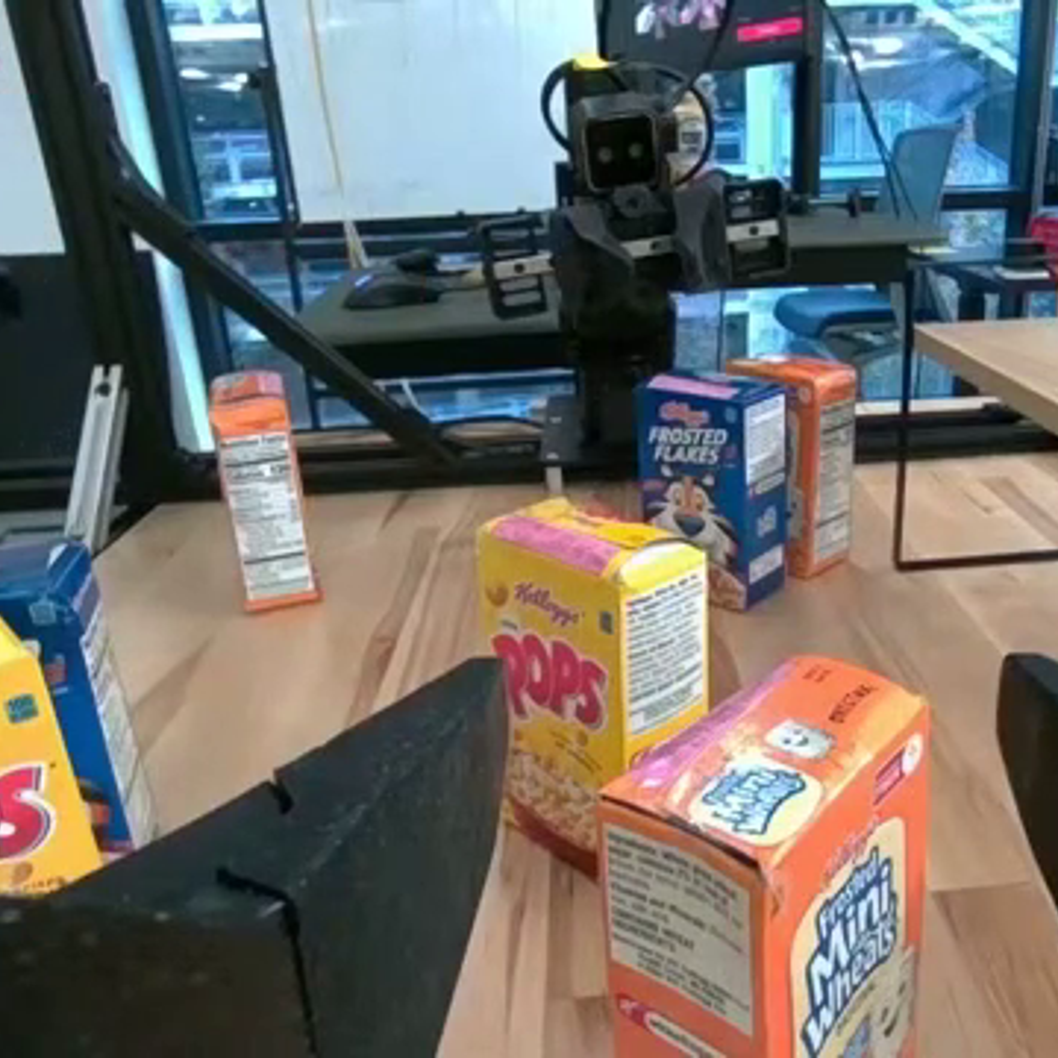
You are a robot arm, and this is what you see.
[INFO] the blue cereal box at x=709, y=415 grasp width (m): 0.081
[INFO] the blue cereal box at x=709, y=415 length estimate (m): 0.129
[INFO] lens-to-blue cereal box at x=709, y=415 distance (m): 0.499
